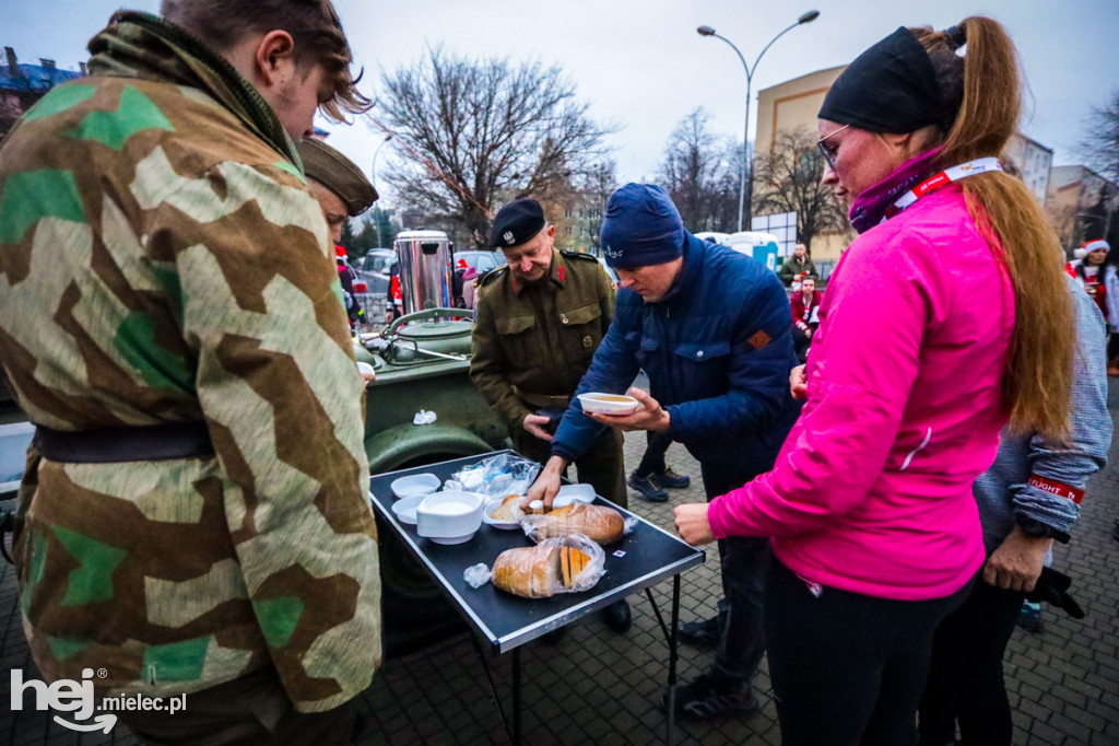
[request] In this picture, how far from the camera is the green military cap?
[reply] 1.58 m.
[request] what's the real distance the man in navy blue jacket near [693, 394] to the black sneaker near [713, 699]
[reply] 0.89 m.
[request] Depth-wise, which is further back, the red lanyard or the man in navy blue jacket?
[reply] The man in navy blue jacket.
